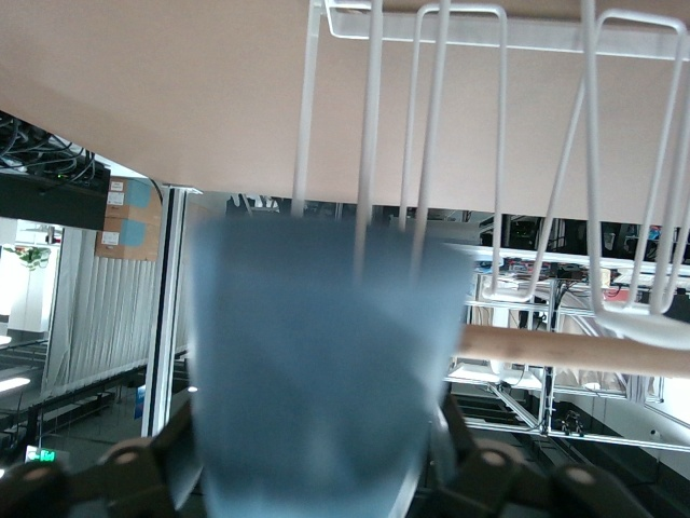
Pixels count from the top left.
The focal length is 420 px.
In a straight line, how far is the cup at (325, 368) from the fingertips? 7.6 centimeters.
